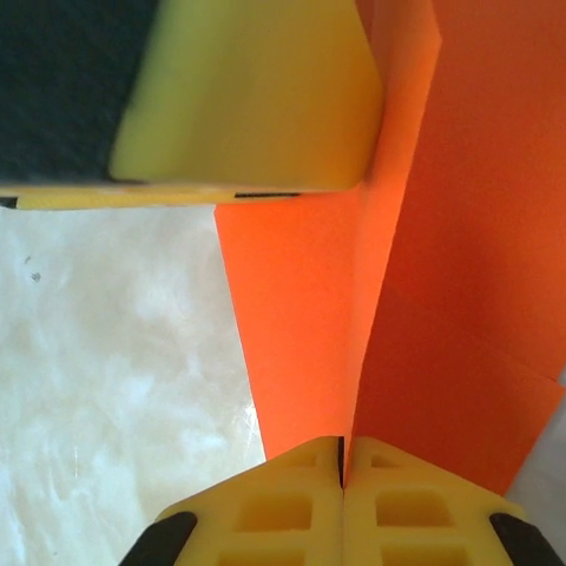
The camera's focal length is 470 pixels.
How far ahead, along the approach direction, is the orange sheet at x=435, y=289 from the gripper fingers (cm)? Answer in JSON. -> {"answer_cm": 2.1}
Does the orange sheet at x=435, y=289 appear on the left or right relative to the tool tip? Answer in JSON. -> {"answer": "right"}
